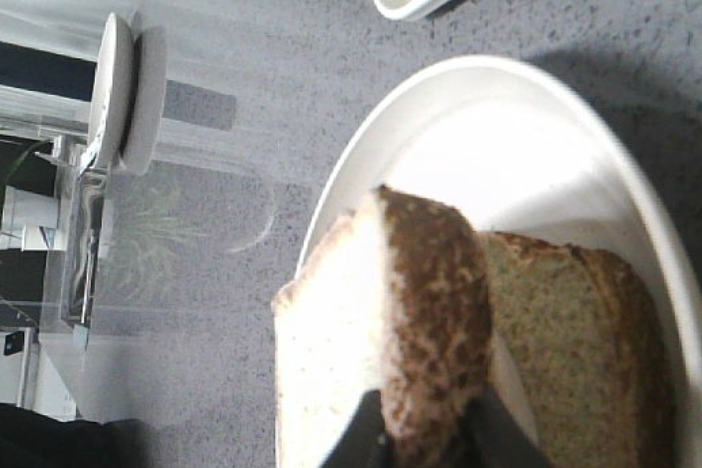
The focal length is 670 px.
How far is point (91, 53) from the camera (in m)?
1.181
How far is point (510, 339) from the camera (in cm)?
15.7
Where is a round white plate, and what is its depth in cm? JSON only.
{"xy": [484, 134], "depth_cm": 19.8}
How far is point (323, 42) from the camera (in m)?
0.336
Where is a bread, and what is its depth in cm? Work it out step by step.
Position in the image: (575, 314)
Endpoints: (527, 394), (665, 366)
Apparent span = √((665 - 527)² + (394 - 366)²) = 141 px
Physical span ≈ 3.1 cm
Depth = focal length · physical span / apparent span = 670 · 3.1 / 141 = 14.7 cm
